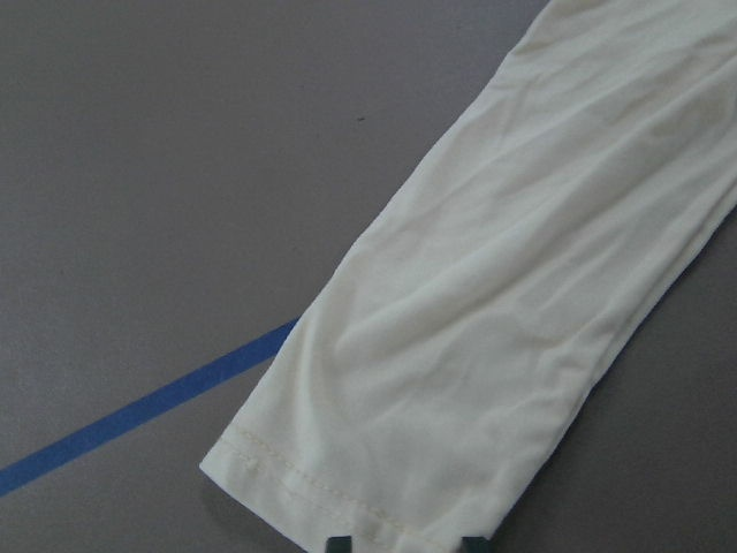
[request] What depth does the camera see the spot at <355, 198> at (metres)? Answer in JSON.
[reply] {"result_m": 0.229}
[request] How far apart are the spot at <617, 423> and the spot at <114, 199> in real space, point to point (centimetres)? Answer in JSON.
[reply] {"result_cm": 23.1}
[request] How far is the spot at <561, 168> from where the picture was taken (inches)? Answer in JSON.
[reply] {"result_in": 8.4}
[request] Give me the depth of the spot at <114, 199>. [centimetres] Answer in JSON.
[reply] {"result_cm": 25.2}
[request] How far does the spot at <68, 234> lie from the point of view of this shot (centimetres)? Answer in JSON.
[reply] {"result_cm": 24.8}
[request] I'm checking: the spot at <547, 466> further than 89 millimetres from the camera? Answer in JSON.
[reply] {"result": true}
